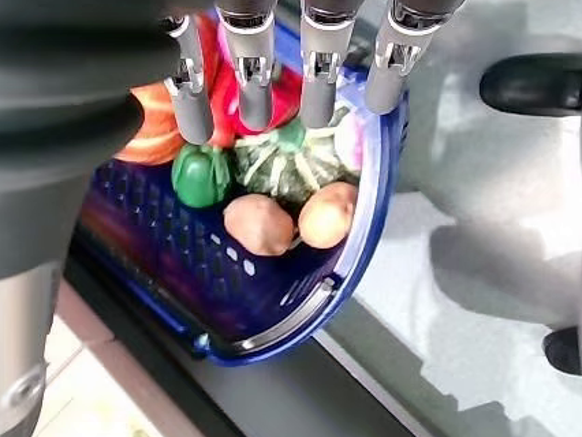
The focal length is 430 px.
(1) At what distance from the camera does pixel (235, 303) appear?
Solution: Approximately 46.8 centimetres
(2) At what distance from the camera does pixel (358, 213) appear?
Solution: Approximately 32.9 centimetres
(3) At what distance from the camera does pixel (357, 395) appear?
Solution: Approximately 69.1 centimetres
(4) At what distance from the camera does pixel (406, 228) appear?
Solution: Approximately 69.1 centimetres
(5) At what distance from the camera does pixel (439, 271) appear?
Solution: Approximately 69.1 centimetres
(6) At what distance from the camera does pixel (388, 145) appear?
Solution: Approximately 29.8 centimetres
